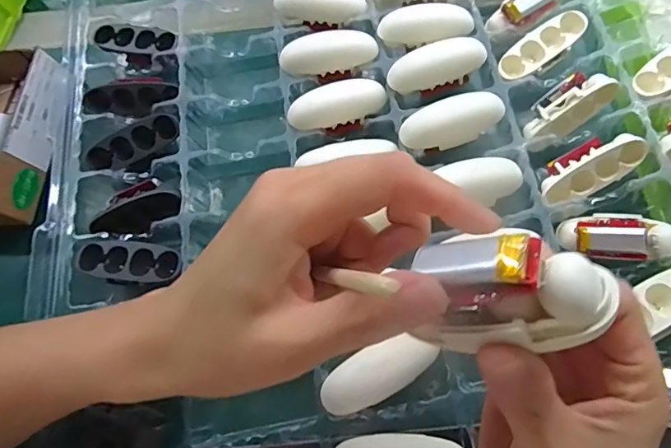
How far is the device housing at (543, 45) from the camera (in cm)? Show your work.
Edges: (499, 74), (586, 16)
Physical span ≈ 7.1 cm
Span in pixels = √((586 - 499)² + (74 - 16)²) = 105 px
Focal length ≈ 480 px
Depth = focal length × physical span / span in pixels = 480 × 7.1 / 105 = 32.5 cm
